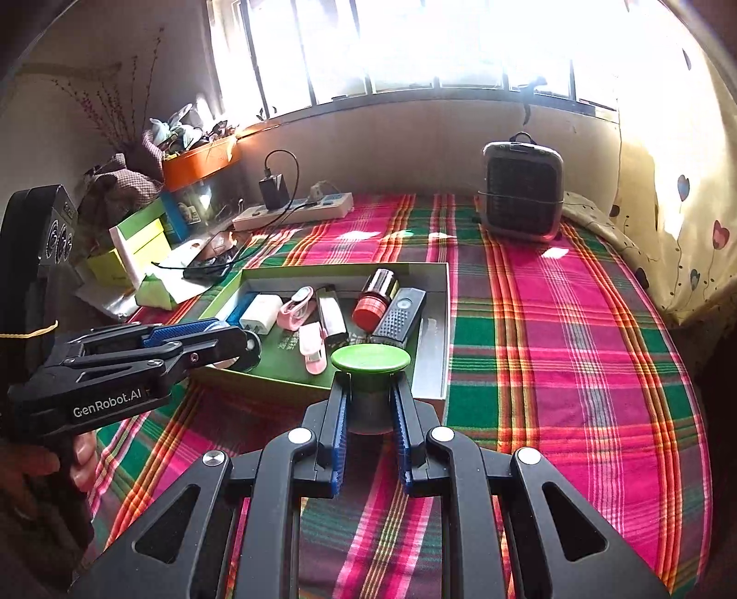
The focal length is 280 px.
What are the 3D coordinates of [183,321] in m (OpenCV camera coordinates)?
(-0.247, 0.016, 0.325)

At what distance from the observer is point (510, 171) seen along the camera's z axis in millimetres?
292

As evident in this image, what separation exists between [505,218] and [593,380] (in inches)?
9.53

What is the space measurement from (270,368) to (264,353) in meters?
0.022

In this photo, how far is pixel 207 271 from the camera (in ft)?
1.256

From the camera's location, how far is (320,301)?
28.2 centimetres

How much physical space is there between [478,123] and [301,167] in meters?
0.413

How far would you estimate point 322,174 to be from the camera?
1.976 feet

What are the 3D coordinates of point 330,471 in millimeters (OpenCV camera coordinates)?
(-10, 44, 67)

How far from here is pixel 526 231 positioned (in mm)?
326

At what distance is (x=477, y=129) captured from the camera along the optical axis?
1.413ft

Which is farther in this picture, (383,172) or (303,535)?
(383,172)

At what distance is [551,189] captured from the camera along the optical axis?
27.5cm

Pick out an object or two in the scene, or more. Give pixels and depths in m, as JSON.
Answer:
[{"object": "green-topped knob", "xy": [371, 360], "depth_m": 0.112}]

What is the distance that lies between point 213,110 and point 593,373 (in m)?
0.931

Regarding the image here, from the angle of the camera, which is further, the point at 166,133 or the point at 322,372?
the point at 166,133

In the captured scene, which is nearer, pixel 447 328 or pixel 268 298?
pixel 447 328

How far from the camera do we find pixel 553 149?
1.277 feet
